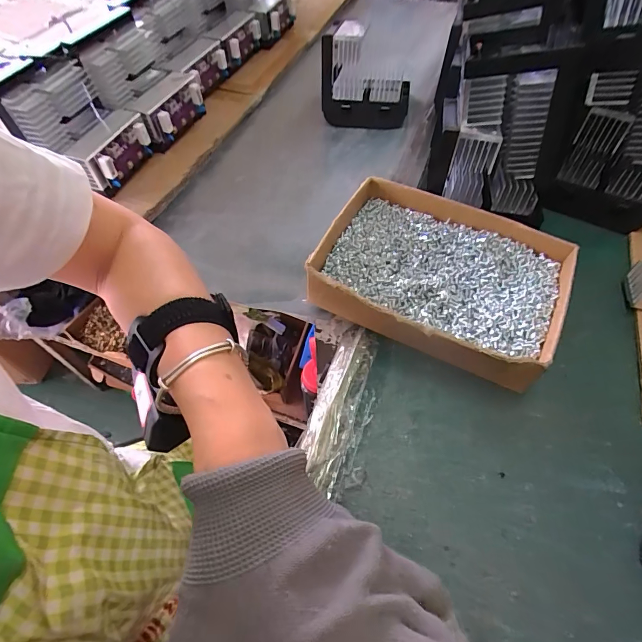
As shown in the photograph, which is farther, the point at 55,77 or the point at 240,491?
the point at 55,77

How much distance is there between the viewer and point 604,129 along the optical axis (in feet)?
1.225

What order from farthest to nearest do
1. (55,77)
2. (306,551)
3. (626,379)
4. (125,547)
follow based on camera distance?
(55,77) > (626,379) > (125,547) > (306,551)

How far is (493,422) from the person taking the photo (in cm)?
30.7

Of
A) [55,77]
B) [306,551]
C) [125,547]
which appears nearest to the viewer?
[306,551]

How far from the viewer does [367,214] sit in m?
0.397

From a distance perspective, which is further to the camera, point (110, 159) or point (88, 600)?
point (110, 159)

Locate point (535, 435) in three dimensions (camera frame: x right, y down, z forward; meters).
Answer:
(0.167, 0.089, 0.302)

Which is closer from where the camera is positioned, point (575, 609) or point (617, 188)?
point (575, 609)

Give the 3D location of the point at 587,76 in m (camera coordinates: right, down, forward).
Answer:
(0.240, -0.220, 0.350)

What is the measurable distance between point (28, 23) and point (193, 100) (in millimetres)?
621

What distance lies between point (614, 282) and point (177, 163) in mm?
525

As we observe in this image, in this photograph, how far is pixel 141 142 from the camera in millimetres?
474

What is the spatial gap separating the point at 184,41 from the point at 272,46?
14.9cm

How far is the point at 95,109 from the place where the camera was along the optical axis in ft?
1.623

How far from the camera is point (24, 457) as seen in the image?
15.8cm

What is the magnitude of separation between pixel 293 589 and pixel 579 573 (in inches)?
8.49

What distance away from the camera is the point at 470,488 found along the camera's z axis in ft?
0.926

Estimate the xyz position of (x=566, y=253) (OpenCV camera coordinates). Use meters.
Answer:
(0.224, -0.061, 0.355)

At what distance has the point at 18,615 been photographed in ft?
0.456

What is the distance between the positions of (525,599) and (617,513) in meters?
0.092

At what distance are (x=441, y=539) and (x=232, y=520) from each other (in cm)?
17.2

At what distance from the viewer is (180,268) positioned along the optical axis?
26.7 cm
